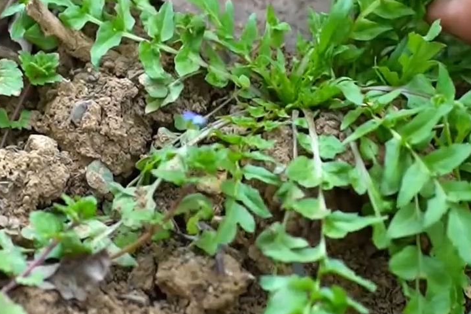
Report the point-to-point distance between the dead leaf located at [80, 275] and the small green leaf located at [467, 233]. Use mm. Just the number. 149
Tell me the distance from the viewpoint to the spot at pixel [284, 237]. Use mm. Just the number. 508
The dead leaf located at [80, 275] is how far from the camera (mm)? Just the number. 506
